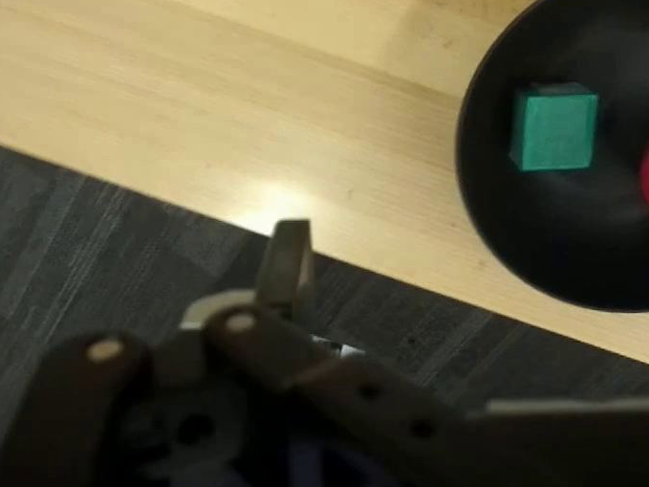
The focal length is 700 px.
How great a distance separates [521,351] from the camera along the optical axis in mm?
1456

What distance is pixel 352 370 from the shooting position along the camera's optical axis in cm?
9.4

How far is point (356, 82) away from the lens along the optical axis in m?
0.40

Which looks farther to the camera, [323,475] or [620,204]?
[620,204]

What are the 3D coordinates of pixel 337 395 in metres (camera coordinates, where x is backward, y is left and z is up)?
(-0.089, -0.002, -0.019)

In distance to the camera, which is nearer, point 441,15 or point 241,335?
point 241,335

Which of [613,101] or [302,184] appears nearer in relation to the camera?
[613,101]

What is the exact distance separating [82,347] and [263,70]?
1.073 feet

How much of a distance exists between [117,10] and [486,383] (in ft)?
4.18

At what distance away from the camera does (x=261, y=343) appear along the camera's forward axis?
0.359 ft

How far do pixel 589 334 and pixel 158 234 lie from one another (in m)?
1.25

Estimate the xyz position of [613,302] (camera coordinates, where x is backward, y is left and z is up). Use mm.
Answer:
(-352, -150, -31)

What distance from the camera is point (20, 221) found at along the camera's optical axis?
163.6 cm

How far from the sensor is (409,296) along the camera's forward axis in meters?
1.46

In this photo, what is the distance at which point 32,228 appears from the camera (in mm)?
1639

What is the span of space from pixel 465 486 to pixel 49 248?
66.85 inches

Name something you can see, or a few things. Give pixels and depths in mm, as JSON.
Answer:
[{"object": "green block", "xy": [557, 132], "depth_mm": 352}, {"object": "black bowl", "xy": [648, 2], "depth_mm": 328}]

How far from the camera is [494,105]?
0.36 meters
